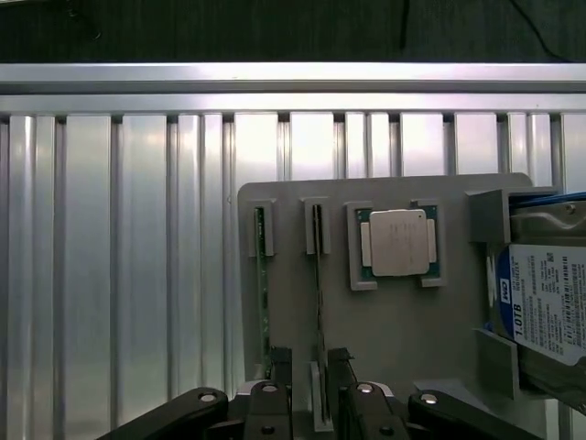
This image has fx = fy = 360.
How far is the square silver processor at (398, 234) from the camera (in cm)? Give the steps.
Physical size ≈ 4.3 cm
Edges: (397, 209), (401, 275)
Size in pixels = √((401 − 397)² + (275 − 209)²) = 66 px
Depth = focal length × physical size ÷ size in pixels = 360 × 4.3 ÷ 66 = 23.5 cm
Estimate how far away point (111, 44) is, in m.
1.087
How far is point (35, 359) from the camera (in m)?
0.248
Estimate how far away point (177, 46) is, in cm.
109.3
